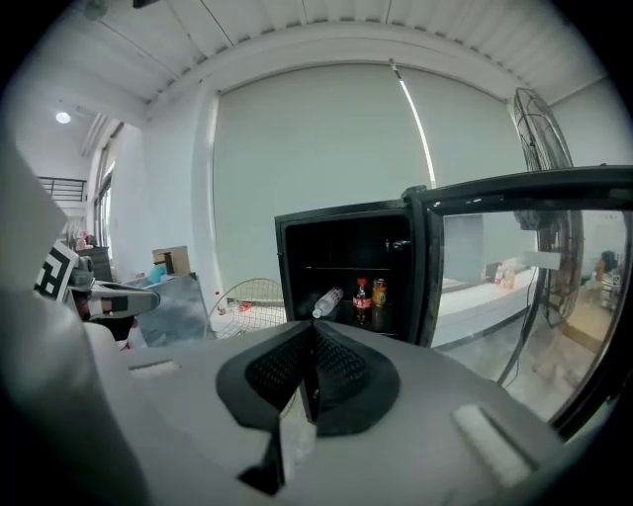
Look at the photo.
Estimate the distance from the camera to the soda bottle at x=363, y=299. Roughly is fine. 46 cm
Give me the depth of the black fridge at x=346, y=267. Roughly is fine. 65 cm
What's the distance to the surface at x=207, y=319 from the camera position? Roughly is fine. 96 cm
